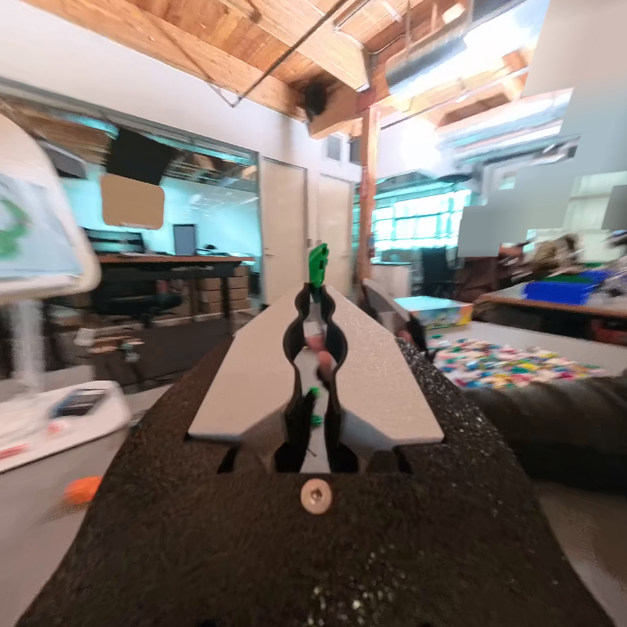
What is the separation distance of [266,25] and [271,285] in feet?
10.178

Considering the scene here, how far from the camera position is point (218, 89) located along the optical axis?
349.8 centimetres

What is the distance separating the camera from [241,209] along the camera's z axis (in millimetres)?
4095

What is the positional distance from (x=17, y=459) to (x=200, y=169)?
420.1 cm

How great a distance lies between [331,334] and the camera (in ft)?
0.353

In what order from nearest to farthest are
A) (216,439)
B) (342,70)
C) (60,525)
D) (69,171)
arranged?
(216,439), (60,525), (69,171), (342,70)

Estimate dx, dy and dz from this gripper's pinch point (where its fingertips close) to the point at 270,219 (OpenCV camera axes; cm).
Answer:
(-71.1, -155.0, 423.3)

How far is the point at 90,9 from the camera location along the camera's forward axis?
2.571 meters

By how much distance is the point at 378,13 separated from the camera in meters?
2.820

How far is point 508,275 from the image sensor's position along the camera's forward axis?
105.42 inches

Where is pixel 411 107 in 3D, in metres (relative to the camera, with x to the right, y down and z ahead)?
(1.550, -3.258, 4.156)

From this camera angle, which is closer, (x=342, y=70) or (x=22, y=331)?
(x=22, y=331)

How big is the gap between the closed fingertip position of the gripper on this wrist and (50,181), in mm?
481

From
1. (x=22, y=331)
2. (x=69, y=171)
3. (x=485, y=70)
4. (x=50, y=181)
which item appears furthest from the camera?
(x=485, y=70)

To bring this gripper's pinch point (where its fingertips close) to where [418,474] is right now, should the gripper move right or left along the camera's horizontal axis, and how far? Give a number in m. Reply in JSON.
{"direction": "right", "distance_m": 0.022}

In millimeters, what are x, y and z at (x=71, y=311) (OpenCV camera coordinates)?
(-2872, -29, 3121)

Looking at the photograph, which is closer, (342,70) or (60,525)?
(60,525)

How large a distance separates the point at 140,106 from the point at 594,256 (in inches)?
280.88

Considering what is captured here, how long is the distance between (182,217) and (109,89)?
1.387 meters

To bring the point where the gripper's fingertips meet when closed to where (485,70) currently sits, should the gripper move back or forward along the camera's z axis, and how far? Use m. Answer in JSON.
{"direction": "forward", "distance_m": 3.503}

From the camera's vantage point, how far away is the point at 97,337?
45.6cm

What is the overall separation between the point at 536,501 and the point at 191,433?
7.6 cm

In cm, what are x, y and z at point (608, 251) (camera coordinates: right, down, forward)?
(487.9, -101.9, 435.5)

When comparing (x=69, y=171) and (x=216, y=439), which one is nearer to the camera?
(x=216, y=439)

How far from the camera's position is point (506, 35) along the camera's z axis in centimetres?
204.8

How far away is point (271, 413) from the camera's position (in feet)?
0.225

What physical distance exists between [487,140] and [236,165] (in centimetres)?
436.6
